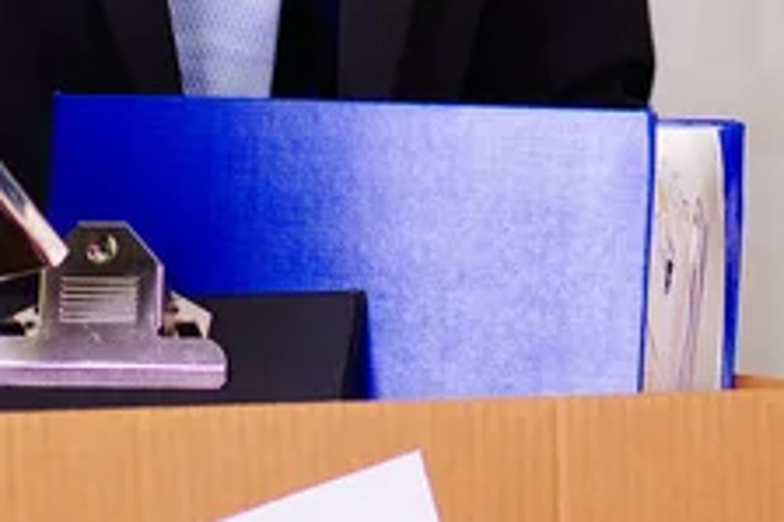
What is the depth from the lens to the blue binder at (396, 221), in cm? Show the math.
Edge pixels: (52, 221), (741, 238)
Real size across the view ≈ 33.8 cm
Size in the image = √((741 − 52)² + (238 − 221)²) = 689 px
Focal length ≈ 6830 px
Distance from the camera = focal length × real size / size in the image = 6830 × 33.8 / 689 = 335.1 cm
